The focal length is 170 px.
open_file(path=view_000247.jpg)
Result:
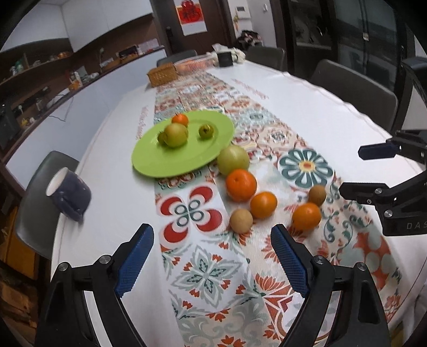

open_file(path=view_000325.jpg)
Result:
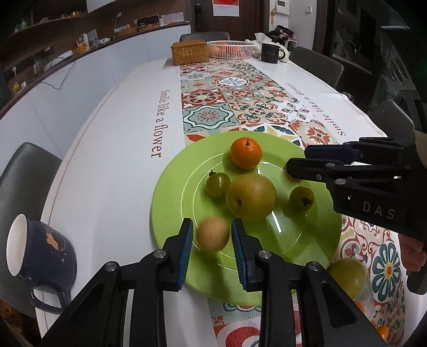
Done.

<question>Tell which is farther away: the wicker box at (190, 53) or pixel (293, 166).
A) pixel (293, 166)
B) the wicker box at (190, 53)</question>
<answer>B)</answer>
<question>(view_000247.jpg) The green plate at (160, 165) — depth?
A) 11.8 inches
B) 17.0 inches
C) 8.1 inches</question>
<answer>A)</answer>
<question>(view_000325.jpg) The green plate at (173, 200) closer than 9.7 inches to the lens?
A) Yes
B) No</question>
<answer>A)</answer>
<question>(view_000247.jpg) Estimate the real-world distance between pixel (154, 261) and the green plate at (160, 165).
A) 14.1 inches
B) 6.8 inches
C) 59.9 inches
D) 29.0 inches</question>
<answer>B)</answer>
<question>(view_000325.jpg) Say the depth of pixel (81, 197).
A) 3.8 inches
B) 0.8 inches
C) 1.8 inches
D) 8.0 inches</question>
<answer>D)</answer>
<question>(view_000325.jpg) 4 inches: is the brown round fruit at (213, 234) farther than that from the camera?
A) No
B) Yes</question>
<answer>B)</answer>
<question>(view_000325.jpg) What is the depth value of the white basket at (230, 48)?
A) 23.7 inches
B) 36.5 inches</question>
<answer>A)</answer>
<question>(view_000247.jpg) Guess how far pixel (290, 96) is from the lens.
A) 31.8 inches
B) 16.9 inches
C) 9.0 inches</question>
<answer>B)</answer>
